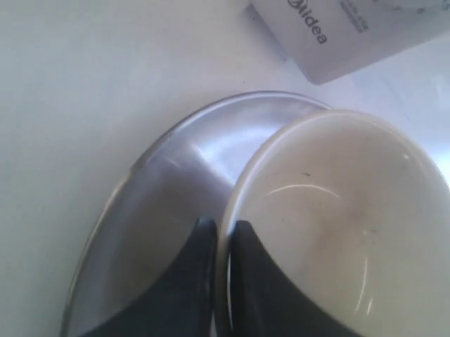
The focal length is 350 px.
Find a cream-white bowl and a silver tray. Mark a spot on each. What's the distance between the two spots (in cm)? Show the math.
Cream-white bowl: pixel (337, 225), depth ≈ 17.9 cm
Silver tray: pixel (169, 211), depth ≈ 18.0 cm
Difference in the image plane ≈ 8.7 cm
Depth difference = 18.0 - 17.9 = 0.1 cm
Total distance = √(difference in the image plane² + depth difference²) = √(8.7² + 0.1²) = 8.7 cm
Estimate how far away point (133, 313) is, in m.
0.065
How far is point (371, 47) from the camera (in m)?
0.197
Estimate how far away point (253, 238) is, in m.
0.102
